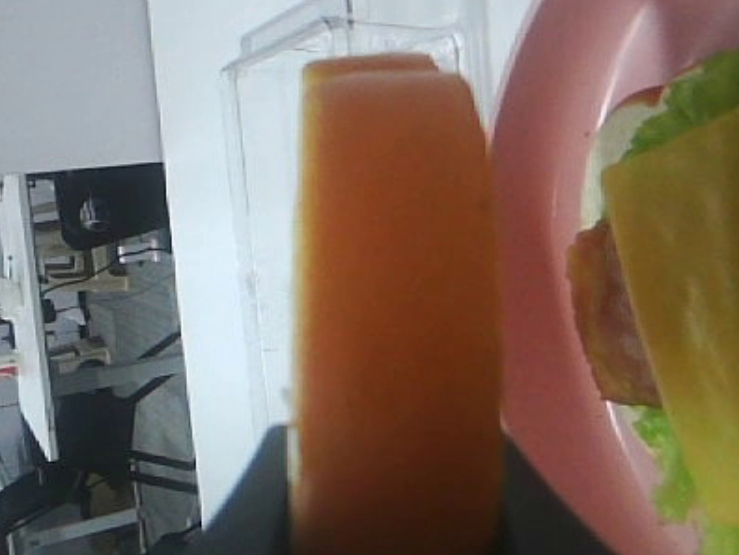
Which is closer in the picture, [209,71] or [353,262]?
[353,262]

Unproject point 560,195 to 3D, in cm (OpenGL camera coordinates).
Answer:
(5.2, 2.2, -25.4)

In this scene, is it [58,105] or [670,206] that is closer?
[670,206]

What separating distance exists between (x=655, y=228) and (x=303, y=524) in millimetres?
136

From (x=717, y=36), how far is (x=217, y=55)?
16.78 inches

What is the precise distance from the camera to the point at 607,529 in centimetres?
24.9

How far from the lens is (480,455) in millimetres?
89

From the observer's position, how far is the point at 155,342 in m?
4.200

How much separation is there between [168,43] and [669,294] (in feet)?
1.839

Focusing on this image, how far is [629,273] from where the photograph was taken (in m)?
0.205

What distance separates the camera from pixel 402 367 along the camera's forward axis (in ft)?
0.284

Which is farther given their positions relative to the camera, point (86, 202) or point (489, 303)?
point (86, 202)

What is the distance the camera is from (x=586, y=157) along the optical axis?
24.4cm

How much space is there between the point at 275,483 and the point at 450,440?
0.072ft

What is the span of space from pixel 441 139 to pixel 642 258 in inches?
4.94

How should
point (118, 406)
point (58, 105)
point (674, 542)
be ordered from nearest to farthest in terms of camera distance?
point (674, 542)
point (58, 105)
point (118, 406)

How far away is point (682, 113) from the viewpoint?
195mm

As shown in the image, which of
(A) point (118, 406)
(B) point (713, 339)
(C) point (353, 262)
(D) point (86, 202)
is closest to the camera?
(C) point (353, 262)

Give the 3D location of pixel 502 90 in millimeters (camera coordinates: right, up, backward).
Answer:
(35, 49, -244)

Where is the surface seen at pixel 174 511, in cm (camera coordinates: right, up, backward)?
(-82.2, -98.2, -398.6)

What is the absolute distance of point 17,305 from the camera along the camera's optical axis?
7.974 feet

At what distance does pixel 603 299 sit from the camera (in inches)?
8.49

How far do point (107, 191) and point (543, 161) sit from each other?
1375 mm
